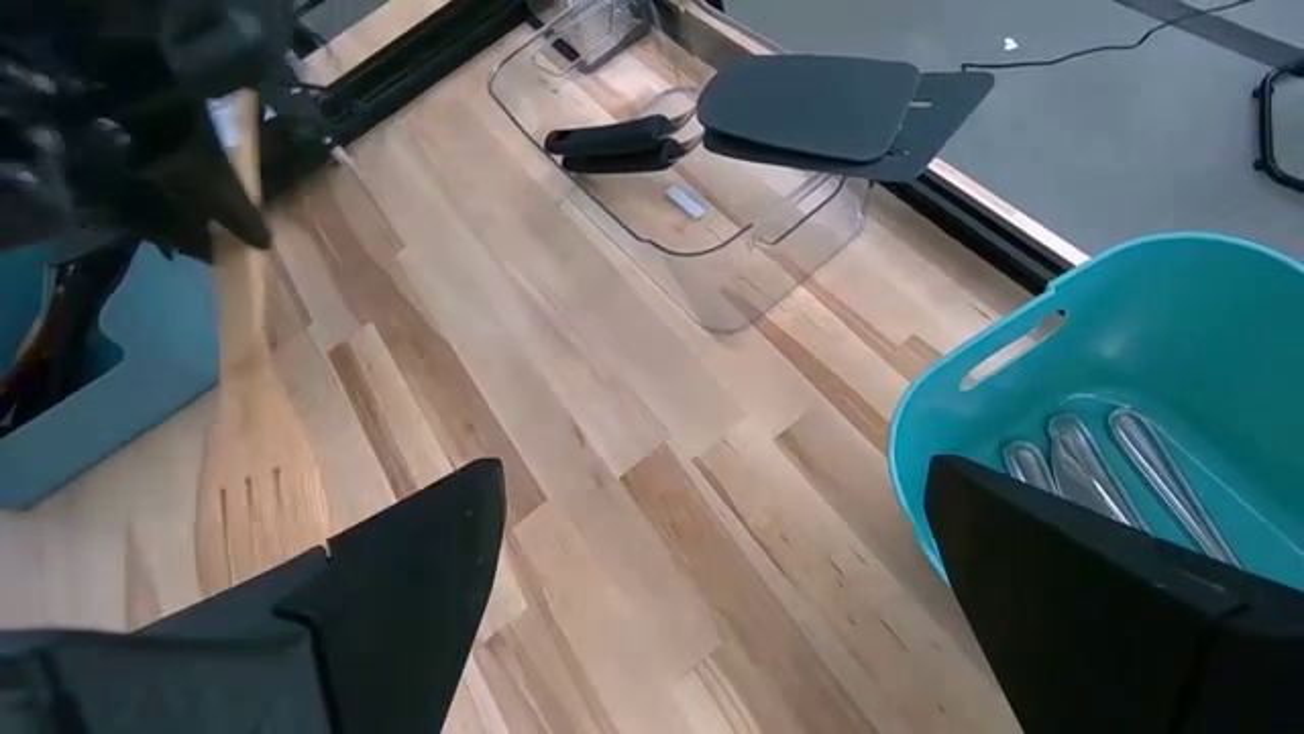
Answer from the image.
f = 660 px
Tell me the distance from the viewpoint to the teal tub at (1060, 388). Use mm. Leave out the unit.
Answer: 363
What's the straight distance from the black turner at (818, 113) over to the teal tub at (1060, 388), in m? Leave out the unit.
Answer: 0.204
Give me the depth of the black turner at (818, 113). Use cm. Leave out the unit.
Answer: 37.3
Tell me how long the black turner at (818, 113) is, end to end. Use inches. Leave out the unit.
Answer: 5.9
